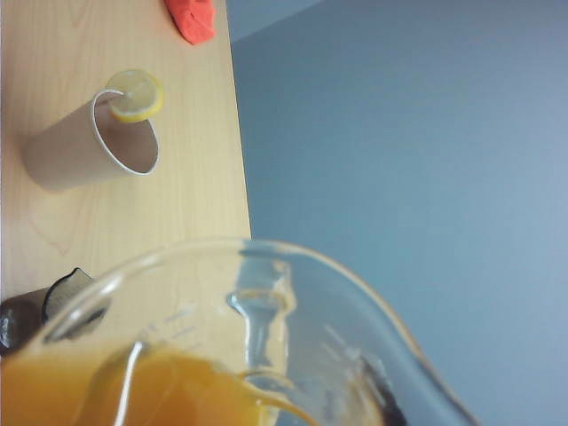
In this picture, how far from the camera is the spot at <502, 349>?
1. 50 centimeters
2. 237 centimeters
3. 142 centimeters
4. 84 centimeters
3.

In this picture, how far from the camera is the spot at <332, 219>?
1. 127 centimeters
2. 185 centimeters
2.

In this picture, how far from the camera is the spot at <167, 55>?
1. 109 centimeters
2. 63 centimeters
2.

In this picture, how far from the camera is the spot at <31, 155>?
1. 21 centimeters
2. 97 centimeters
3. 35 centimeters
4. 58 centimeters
3.

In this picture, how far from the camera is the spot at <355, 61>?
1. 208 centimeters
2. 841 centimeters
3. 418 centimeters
1.

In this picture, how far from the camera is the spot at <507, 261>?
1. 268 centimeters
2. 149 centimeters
2.

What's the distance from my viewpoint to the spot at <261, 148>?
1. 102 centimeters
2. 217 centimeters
2.

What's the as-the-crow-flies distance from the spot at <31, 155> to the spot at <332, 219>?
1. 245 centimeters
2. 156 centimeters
2.

